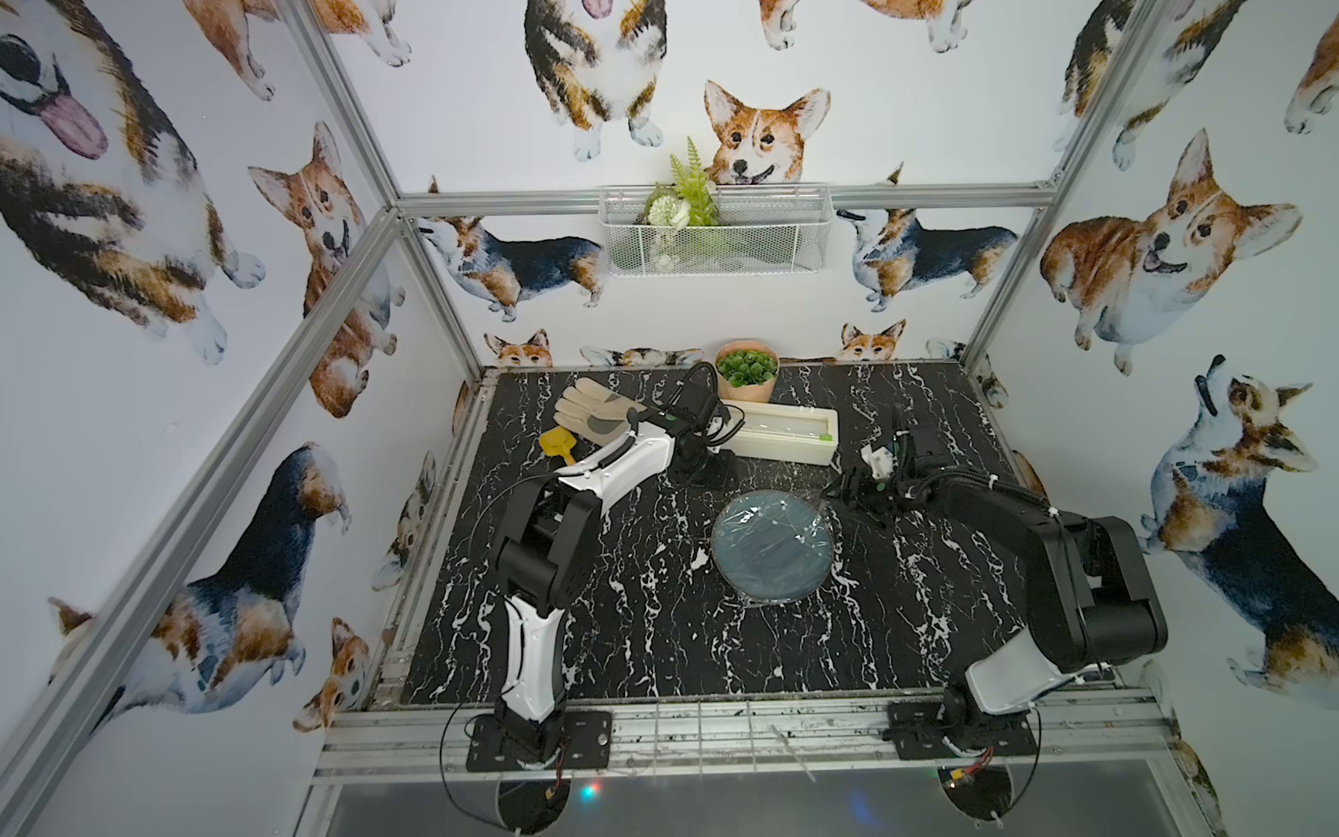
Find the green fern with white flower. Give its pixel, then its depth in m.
(686, 199), 0.835 m
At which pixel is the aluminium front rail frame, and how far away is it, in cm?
(1086, 734), 76.7 cm
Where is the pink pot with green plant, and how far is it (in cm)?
(746, 370), 103.4 cm
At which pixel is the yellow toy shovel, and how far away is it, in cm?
(557, 441), 108.8 cm
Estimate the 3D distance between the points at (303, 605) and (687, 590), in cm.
55.3
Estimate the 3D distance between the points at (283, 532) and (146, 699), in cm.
21.7
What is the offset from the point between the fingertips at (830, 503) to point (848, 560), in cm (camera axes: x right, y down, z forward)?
3.0, 10.1, -0.6
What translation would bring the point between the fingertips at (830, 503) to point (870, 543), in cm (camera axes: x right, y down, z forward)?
7.5, 7.7, 1.5
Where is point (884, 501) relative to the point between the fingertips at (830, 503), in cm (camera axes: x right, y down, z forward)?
5.5, -2.4, -12.0
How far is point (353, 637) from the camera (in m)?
0.824
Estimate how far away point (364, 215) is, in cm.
88.0
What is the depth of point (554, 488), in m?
0.556
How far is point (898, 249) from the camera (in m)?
1.057
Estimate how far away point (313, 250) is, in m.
0.754
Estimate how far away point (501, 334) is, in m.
1.204
